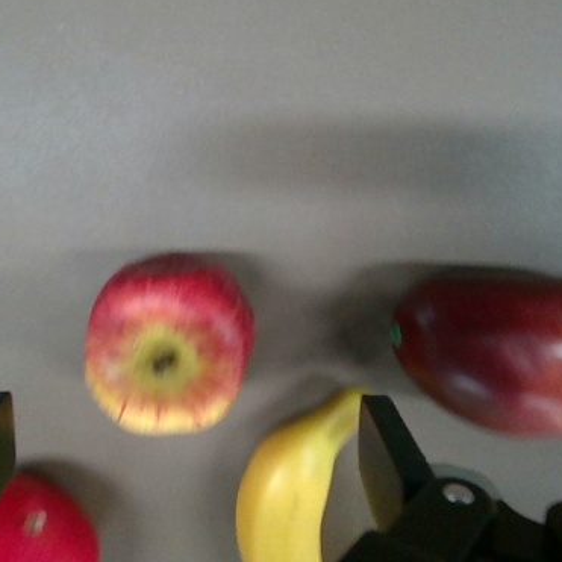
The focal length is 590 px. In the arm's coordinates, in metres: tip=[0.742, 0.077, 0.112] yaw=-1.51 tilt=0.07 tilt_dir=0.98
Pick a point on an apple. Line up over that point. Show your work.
Apple: at (170, 344)
Spot straight below the gripper: (203, 365)
Offset right in the picture ≈ -0.013 m
Offset up in the picture ≈ 0.008 m
Picture right, in the arm's axes = (cos(yaw), sin(yaw)) = (cos(-1.51), sin(-1.51)) = (0.061, -0.998)
Picture up, in the arm's axes = (-sin(yaw), cos(yaw)) = (0.998, 0.061)
Move = offset right × picture right + offset up × picture up = -0.013 × (0.061, -0.998) + 0.008 × (0.998, 0.061) = (0.007, 0.013) m
New position = tip + move = (0.742, 0.077) + (0.007, 0.013) = (0.749, 0.090) m
Distance to move = √(0.007² + 0.013²) = 0.015 m
Lined up to begin with (within 0.02 m)? 0.015 < 0.02, so yes
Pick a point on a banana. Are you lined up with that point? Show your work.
Banana: at (302, 494)
Spot straight below the gripper: (203, 365)
Offset right in the picture ≈ 0.038 m
Offset up in the picture ≈ -0.068 m
Picture right, in the arm's axes = (cos(yaw), sin(yaw)) = (cos(-1.51), sin(-1.51)) = (0.061, -0.998)
Picture up, in the arm's axes = (-sin(yaw), cos(yaw)) = (0.998, 0.061)
Move = offset right × picture right + offset up × picture up = 0.038 × (0.061, -0.998) + (-0.068) × (0.998, 0.061) = (-0.066, -0.042) m
New position = tip + move = (0.742, 0.077) + (-0.066, -0.042) = (0.676, 0.035) m
Distance to move = √((-0.066)² + (-0.042)²) = 0.078 m
Lined up (within 0.02 m)? 0.078 ≥ 0.02, so no
